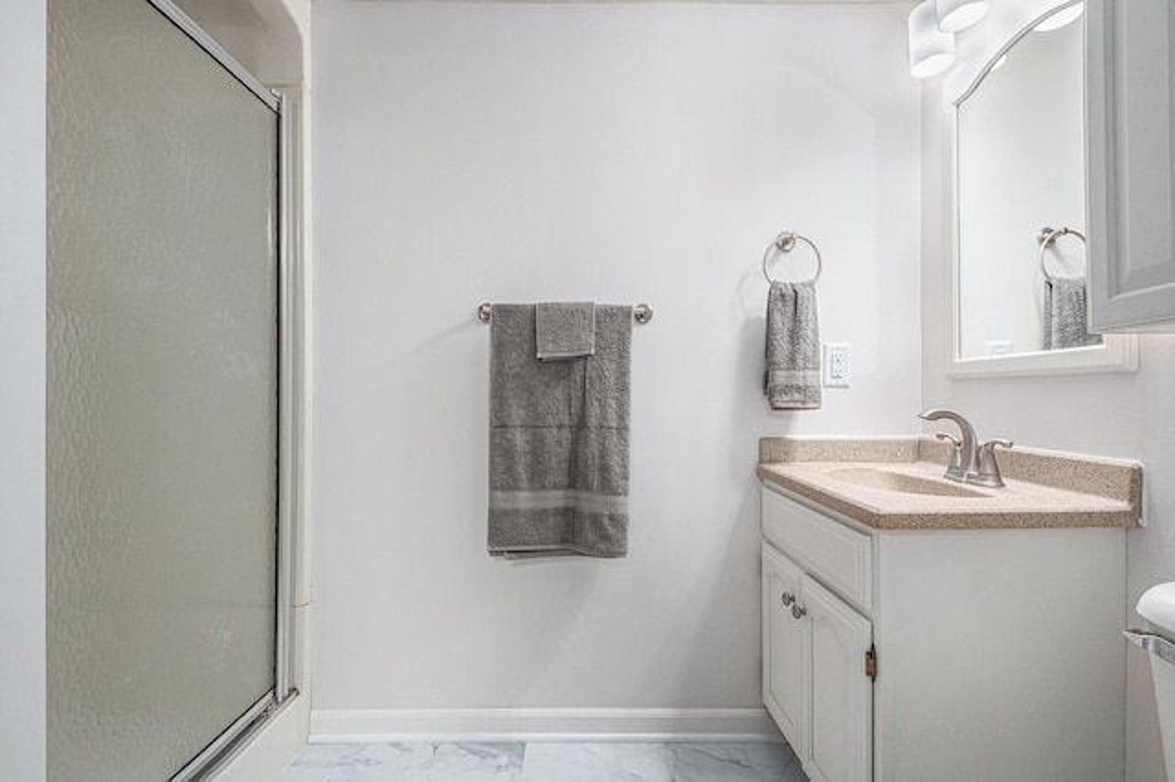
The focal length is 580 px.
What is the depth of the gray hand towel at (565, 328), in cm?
166.2
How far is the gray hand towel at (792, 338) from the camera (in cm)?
165.9
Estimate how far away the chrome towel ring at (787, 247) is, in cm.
175.2
